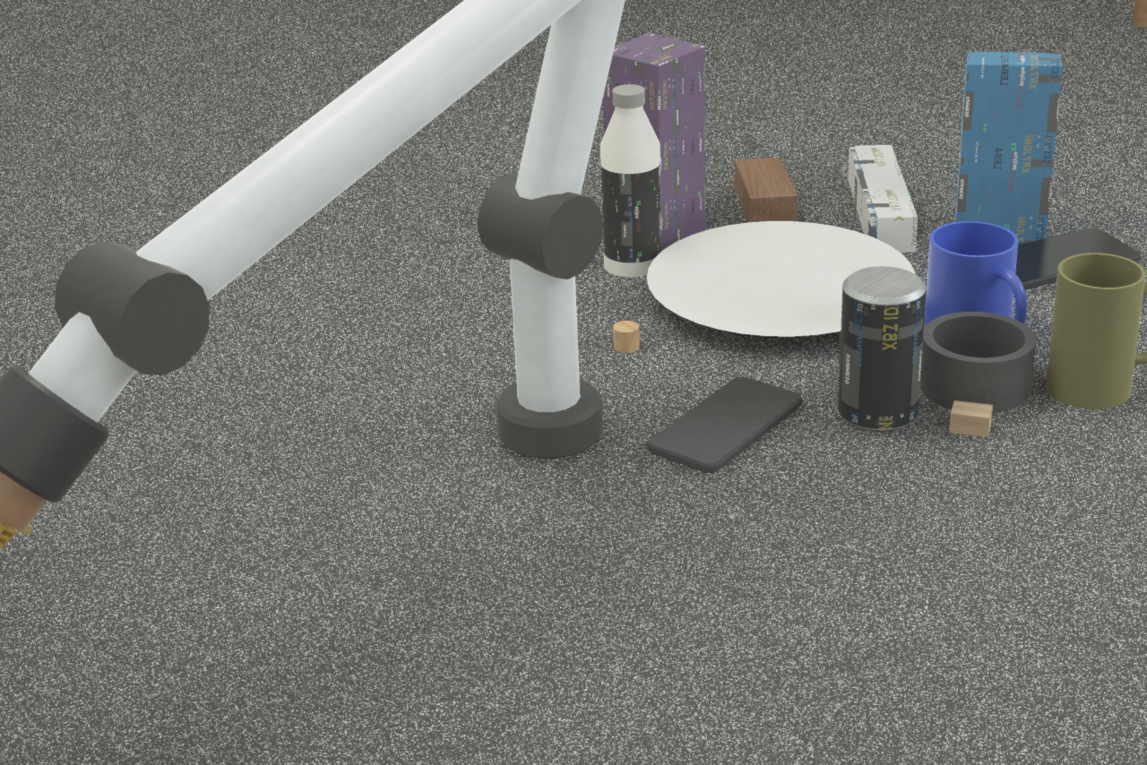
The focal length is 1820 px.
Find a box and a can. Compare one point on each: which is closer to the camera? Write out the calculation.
Box: at (1008, 141), depth ≈ 174.8 cm
Can: at (881, 348), depth ≈ 144.6 cm
Depths: 144.6 < 174.8
Closer: can
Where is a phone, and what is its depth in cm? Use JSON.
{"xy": [724, 424], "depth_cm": 149.1}
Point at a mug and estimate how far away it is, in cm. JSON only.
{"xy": [973, 271], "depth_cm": 156.3}
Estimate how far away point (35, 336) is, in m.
1.698
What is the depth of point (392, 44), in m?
2.419
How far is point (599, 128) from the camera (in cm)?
211.7
